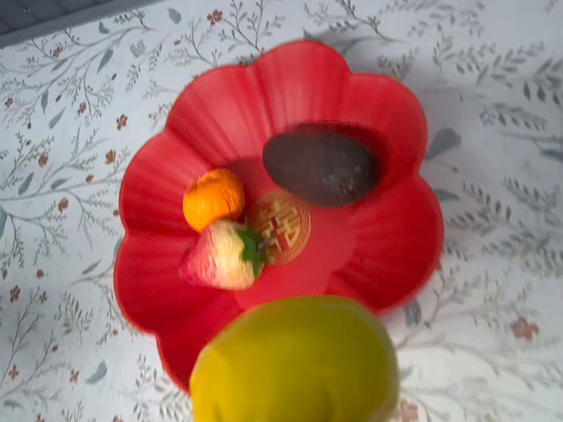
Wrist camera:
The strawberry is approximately 5.4 cm in width.
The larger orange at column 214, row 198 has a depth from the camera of 28.7 cm.
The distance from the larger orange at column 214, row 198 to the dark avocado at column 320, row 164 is 8.6 cm.
